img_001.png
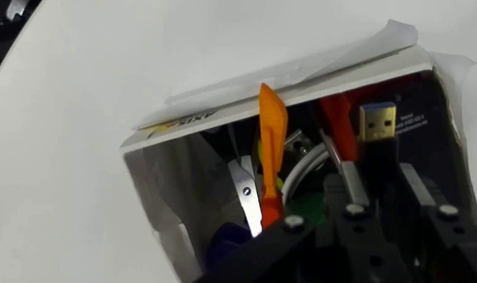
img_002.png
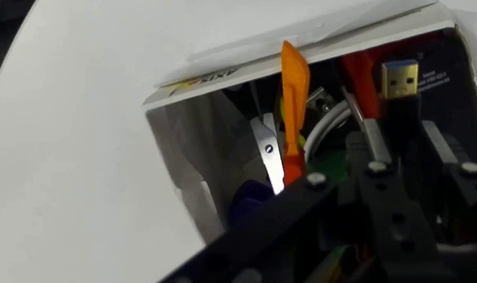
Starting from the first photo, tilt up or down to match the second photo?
Down

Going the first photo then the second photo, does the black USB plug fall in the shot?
No

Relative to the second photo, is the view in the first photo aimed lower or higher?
Higher

